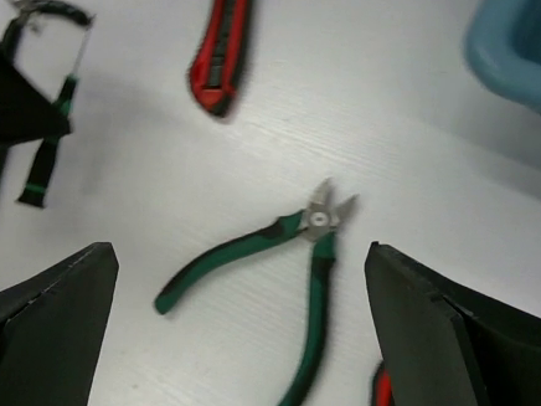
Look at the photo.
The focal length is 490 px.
* **the green pliers @ (318, 309) camera range (inches):** 12
* **closer to viewer the point at (252, 199) vs the point at (1, 90):** point at (1, 90)
* **range to the point at (375, 194) (inches):** 13
* **the point at (527, 289)/the point at (219, 133) closer to camera:** point at (527, 289)
* **point-to-point distance the green pliers @ (318, 309)–the point at (219, 133) (inches):** 6
* **sensor-to-point at (308, 92) distance (inches):** 14
* **the point at (199, 39) distance to camera (inches):** 15
